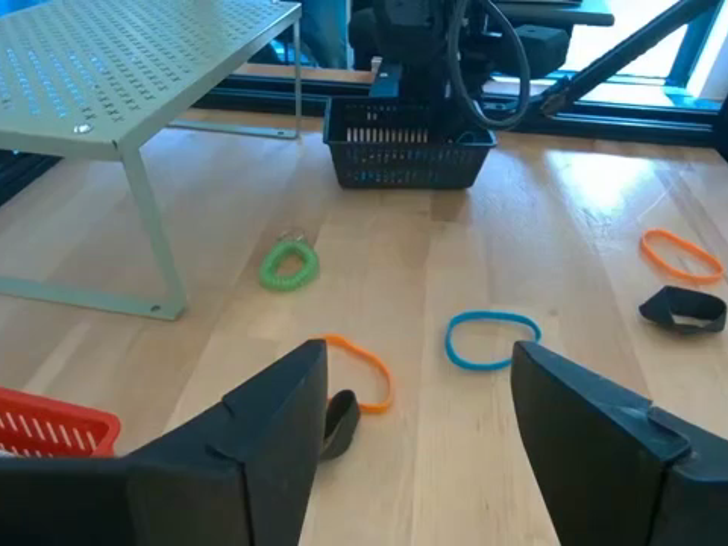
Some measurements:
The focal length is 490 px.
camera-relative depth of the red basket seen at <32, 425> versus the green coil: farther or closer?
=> Closer.
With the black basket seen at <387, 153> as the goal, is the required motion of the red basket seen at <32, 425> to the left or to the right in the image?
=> Right.
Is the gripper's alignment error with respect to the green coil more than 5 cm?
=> Yes.
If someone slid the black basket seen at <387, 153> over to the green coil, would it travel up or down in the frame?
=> Down.
